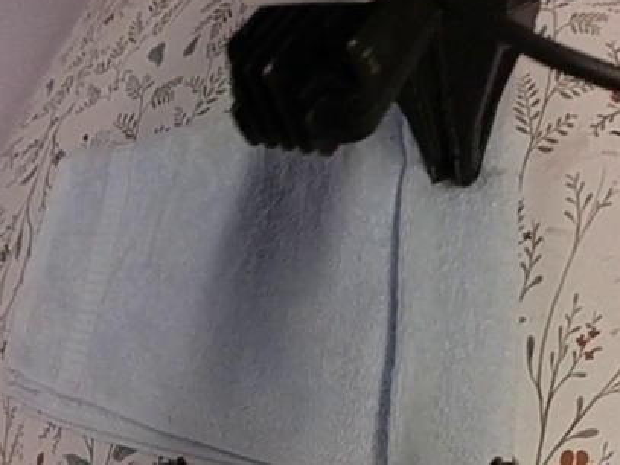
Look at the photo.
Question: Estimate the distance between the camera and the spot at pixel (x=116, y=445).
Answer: Roughly 24.6 cm.

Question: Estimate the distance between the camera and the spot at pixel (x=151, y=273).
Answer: Roughly 28.3 cm.

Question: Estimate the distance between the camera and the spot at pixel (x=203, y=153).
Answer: Roughly 30.1 cm.

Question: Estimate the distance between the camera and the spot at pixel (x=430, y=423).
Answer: Roughly 18.1 cm.

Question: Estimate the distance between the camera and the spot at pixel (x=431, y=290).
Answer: Roughly 20.0 cm.

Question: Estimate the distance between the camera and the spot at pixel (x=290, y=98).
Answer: Roughly 9.9 cm.

